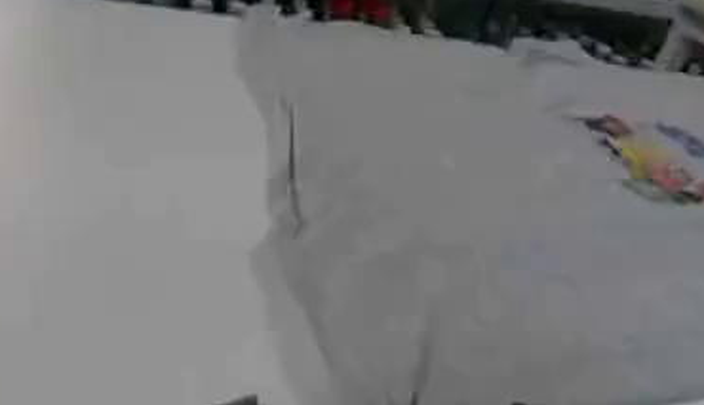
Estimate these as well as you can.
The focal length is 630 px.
Question: I'd like the distance from the camera to the surface at (117, 308).
Answer: about 25.2cm

Question: For this image, determine the depth of the surface at (684, 206).
Answer: about 43.0cm

Question: Is the camera closer to the surface at (301, 217) than to the surface at (88, 352)?
Answer: no

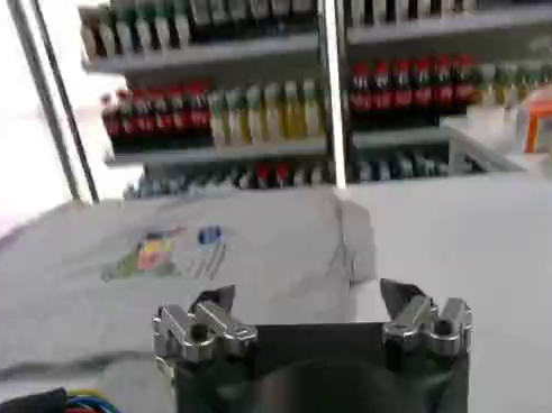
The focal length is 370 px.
Question: I'd like the distance from the camera to the surface at (261, 213).
Answer: about 59.3cm

Question: For this image, determine the depth of the surface at (26, 186).
Answer: about 239.1cm

Question: Is the camera closer to the surface at (50, 147) than to the surface at (367, 161)?
Answer: no

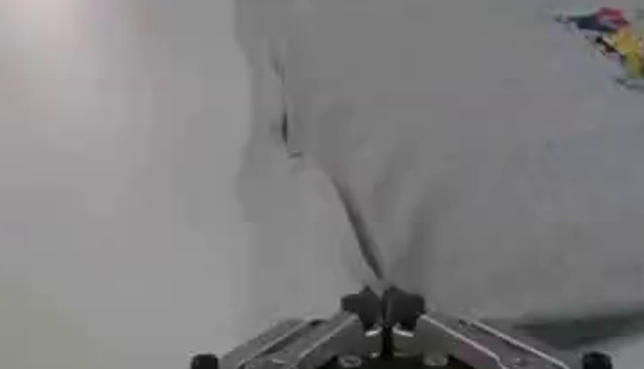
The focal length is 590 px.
Question: I'd like the distance from the camera to the surface at (540, 201).
Answer: about 30.3cm

Question: For this image, determine the depth of the surface at (445, 273).
Answer: about 27.1cm

Question: Is the camera closer to the surface at (214, 138) than to the surface at (113, 266)?
Answer: no

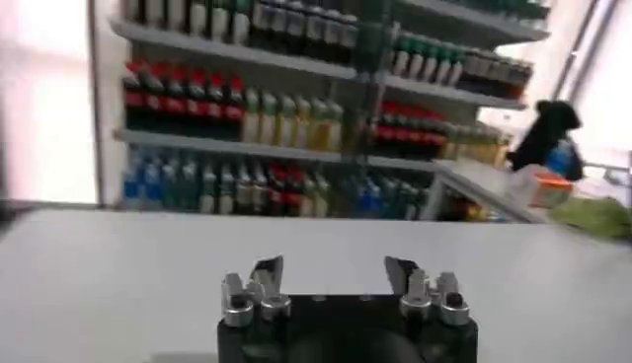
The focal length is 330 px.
Question: I'd like the distance from the camera to the surface at (510, 205).
Answer: about 105.7cm

Question: For this image, determine the depth of the surface at (472, 35).
Answer: about 165.0cm

Question: Is the camera closer to the surface at (511, 331) than to the surface at (90, 181)?
Answer: yes

